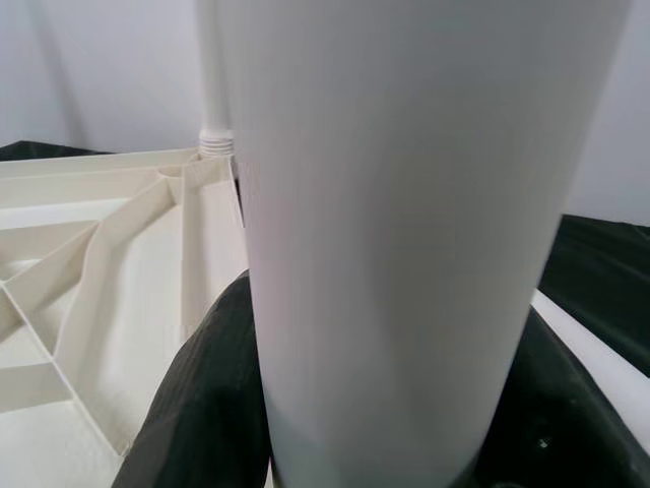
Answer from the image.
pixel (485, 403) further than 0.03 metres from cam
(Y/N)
Y.

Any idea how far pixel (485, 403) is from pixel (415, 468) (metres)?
0.013 metres.

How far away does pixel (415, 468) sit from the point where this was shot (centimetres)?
5.6 centimetres.

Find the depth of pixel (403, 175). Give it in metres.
0.047 metres.

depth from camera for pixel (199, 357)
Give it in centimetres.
6.0 centimetres.

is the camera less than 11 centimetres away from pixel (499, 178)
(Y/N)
Y.

